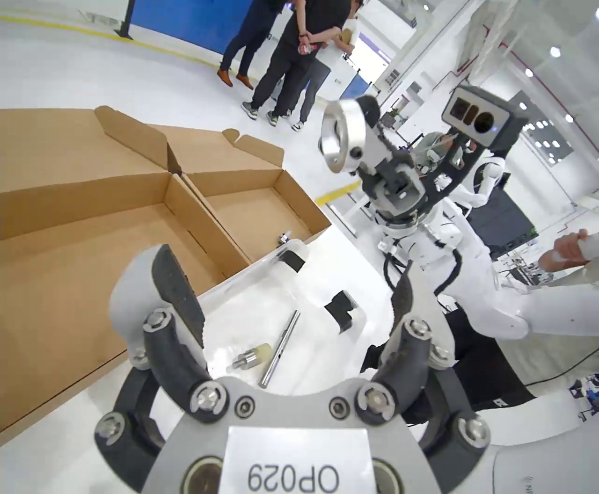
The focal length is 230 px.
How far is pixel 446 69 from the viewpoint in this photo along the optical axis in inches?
181.57

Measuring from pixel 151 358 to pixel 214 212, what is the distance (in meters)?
0.334

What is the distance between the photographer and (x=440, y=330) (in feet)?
0.277

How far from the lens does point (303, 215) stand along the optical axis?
2.072 ft

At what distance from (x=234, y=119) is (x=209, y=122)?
1.306 ft

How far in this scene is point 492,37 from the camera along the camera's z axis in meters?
3.453

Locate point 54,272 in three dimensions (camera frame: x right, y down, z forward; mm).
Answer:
(-283, 25, 250)

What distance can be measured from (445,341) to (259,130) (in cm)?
272.5

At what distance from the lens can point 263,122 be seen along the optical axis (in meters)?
2.586

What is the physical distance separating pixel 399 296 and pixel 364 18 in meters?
6.627

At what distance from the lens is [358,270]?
2.234ft

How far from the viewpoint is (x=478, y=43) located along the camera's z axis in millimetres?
4101

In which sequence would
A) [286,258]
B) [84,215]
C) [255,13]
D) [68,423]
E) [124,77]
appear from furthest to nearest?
[255,13]
[124,77]
[286,258]
[84,215]
[68,423]

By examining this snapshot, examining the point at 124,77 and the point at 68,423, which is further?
the point at 124,77

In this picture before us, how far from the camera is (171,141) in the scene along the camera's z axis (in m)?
0.515

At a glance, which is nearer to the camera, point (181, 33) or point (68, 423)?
point (68, 423)

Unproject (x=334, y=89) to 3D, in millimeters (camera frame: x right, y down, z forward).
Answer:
(947, -3479, 4701)

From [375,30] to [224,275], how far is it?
6.468 metres

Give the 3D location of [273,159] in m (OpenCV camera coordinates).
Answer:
(-0.048, -0.256, 0.622)

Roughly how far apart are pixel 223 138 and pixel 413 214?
631mm

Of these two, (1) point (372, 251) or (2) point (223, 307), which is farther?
(1) point (372, 251)

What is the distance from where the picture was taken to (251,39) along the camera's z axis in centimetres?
242.0

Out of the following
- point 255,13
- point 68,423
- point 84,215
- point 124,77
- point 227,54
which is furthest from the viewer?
point 227,54
